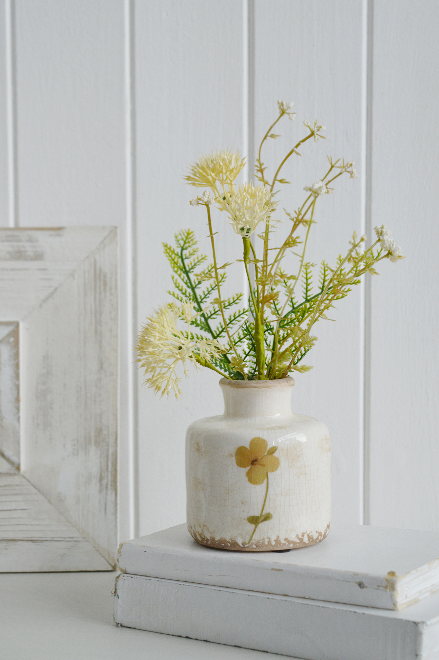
Test: the crackle glazed vase located at (259, 472) width greater than 7.1 cm? Format: JSON
Answer:
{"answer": true}
How far should the jaws open to grab the cream thistle flower located at (171, 348) (cm)? Round it. Format: JSON
Answer:
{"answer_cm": 5}
What's the distance to the thin flower stem located at (218, 283) from the camera position (cm)? Round it. Format: JSON
Answer:
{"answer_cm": 64}
